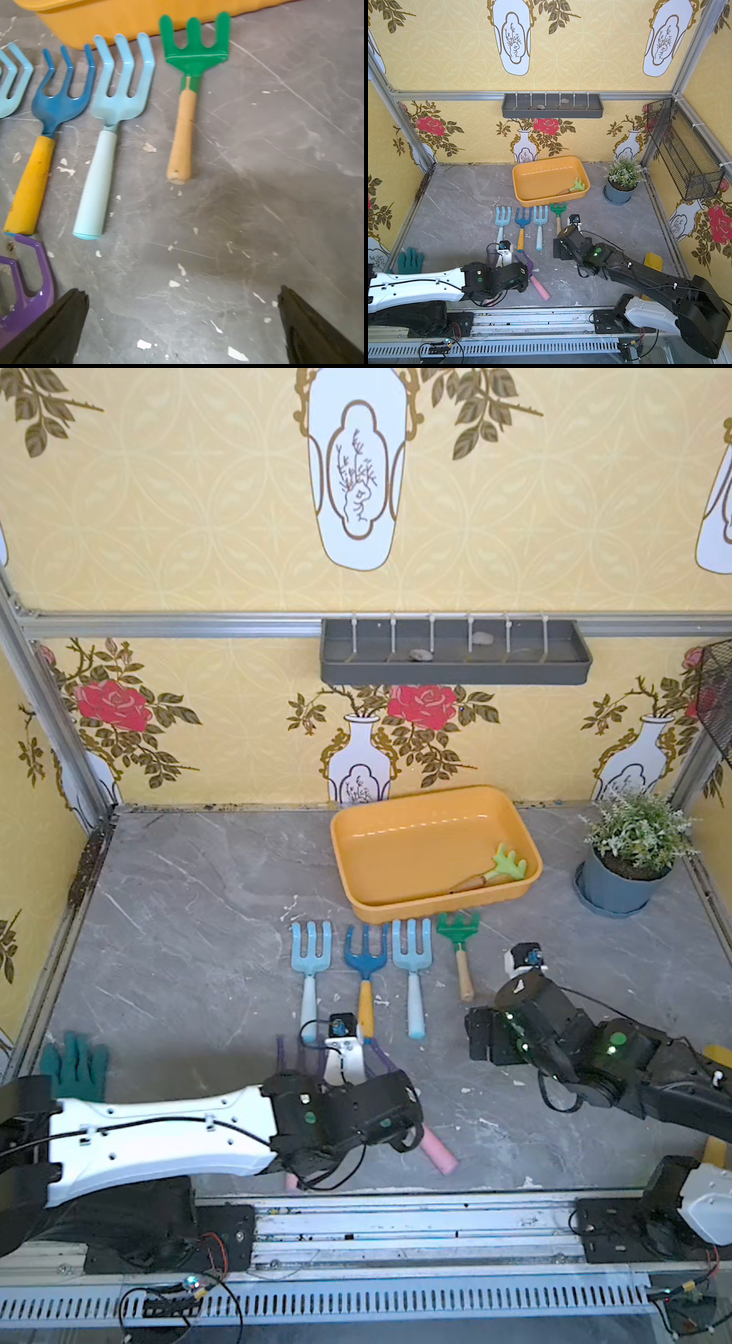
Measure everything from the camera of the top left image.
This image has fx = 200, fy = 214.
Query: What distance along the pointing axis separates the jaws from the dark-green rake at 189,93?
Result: 6 in
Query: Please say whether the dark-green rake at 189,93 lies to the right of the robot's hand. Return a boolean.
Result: true
